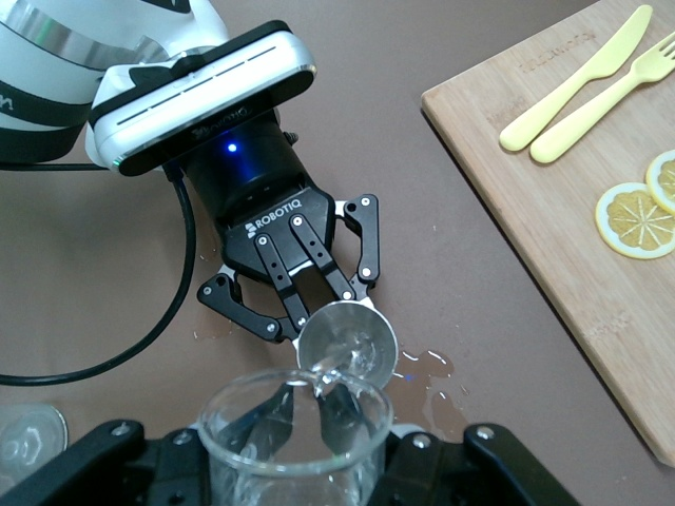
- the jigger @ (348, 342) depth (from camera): 7.8 inches
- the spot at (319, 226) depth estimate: 9.1 inches
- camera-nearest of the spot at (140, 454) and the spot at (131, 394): The spot at (140, 454)
